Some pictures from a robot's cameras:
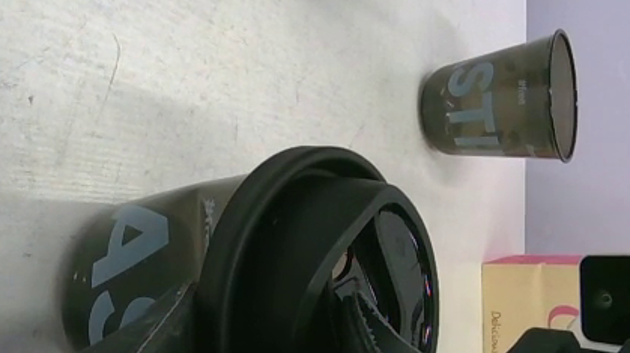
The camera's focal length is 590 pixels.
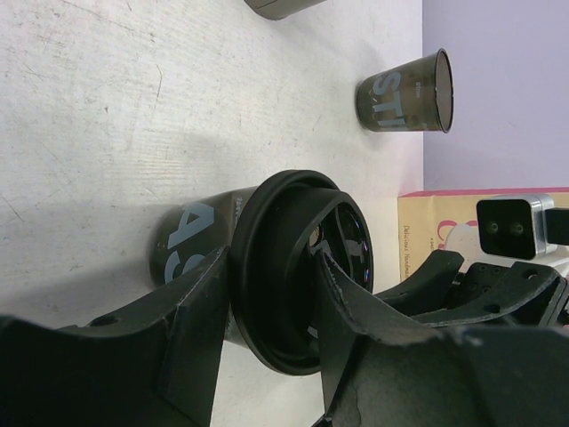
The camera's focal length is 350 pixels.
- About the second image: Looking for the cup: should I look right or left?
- right
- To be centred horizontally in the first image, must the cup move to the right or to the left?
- left
